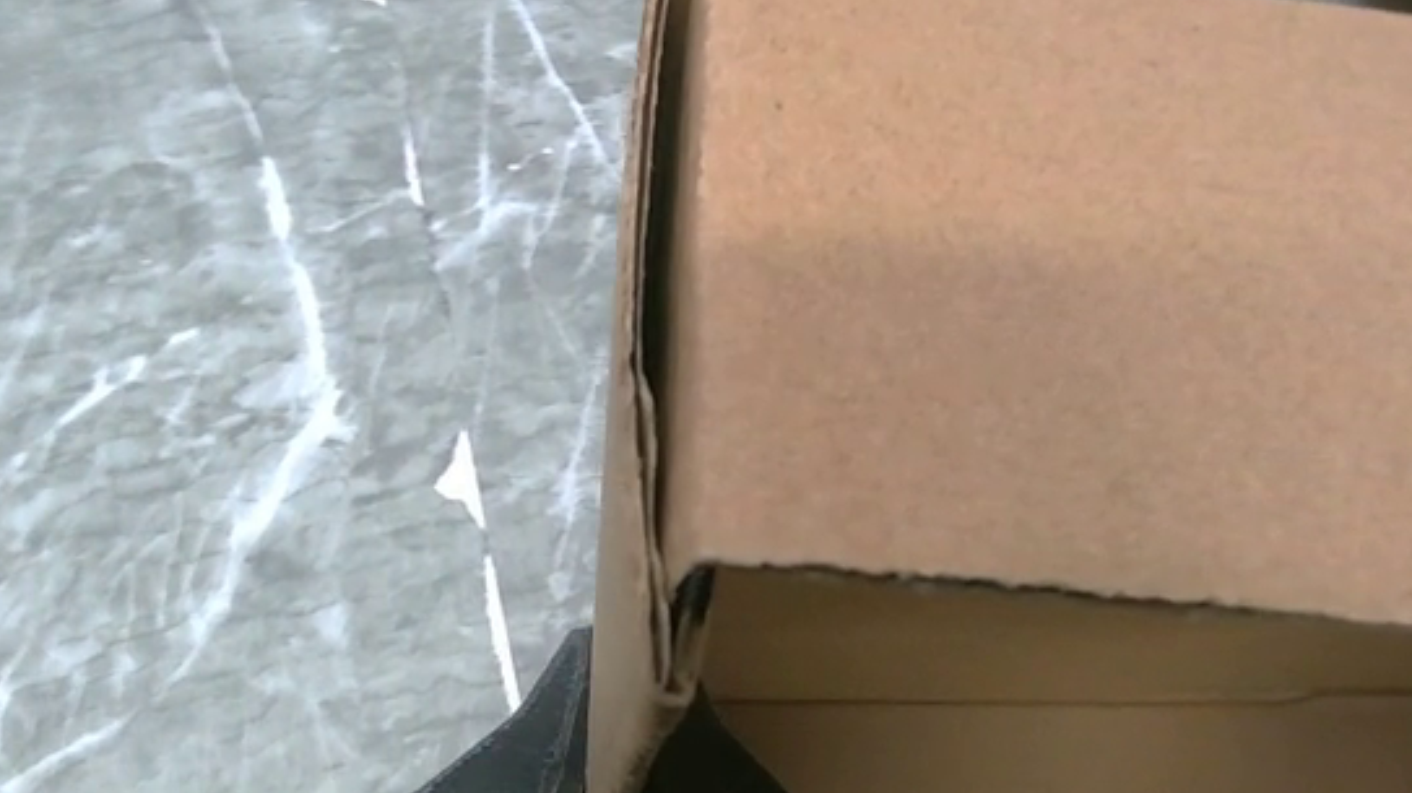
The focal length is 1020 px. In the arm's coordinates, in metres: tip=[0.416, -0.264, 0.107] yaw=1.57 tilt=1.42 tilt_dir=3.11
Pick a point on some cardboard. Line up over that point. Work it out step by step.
Cardboard: at (1057, 445)
Where the gripper would land: (634, 657)
Error right in the image ≈ 0.015 m
Error up in the image ≈ -0.024 m, ignoring height (the point only appears above the landing spot because of the viewpoint)
Image right, in the arm's axes = (cos(yaw), sin(yaw)) = (cos(1.57), sin(1.57)) = (0.001, 1.000)
Image up, in the arm's axes = (-sin(yaw), cos(yaw)) = (-1.000, 0.001)
Move = error right × image right + error up × image up = 0.015 × (0.001, 1.000) + (-0.024) × (-1.000, 0.001) = (0.024, 0.015) m
New position = tip + move = (0.416, -0.264) + (0.024, 0.015) = (0.440, -0.249) m
Length of the move = √(0.024² + 0.015²) = 0.028 m
Already lined up (within 0.02 m)? 0.028 ≥ 0.02, so no
